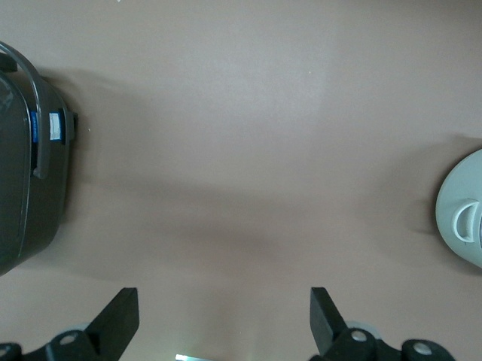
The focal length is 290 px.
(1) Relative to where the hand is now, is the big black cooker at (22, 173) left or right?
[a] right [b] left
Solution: [b] left
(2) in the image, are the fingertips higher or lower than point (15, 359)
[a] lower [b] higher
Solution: [b] higher
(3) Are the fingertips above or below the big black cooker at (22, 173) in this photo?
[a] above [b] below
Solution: [b] below
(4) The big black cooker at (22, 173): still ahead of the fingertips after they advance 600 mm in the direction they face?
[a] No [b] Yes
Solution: [a] No
